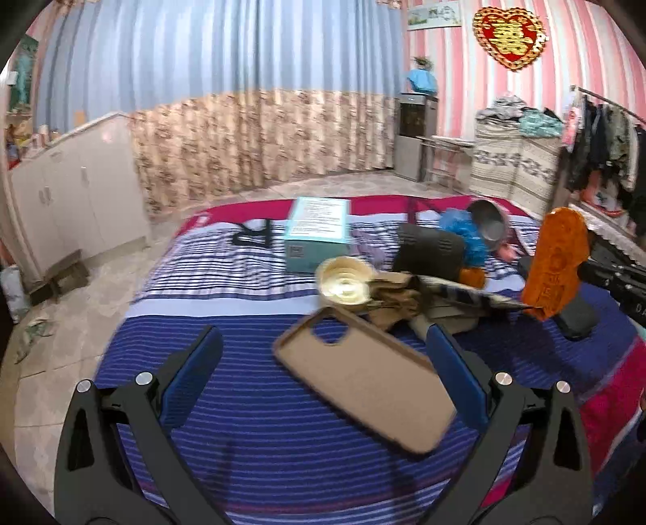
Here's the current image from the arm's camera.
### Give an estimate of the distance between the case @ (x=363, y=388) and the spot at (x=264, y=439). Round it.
Somewhere around 8 centimeters.

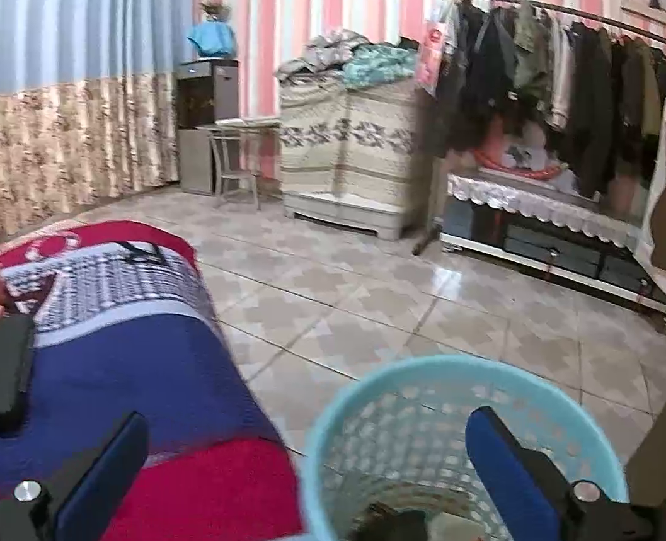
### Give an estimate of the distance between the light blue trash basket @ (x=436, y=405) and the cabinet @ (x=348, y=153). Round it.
Somewhere around 175 centimeters.

